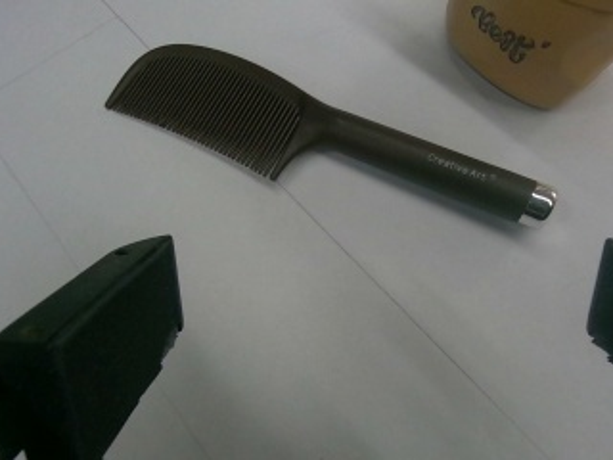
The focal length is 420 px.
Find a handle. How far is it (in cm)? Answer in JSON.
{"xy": [468, 179], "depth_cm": 17.2}
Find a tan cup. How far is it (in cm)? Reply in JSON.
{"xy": [537, 45], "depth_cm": 17.0}
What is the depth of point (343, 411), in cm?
16.0
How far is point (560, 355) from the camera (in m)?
0.164
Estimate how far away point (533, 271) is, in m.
0.176
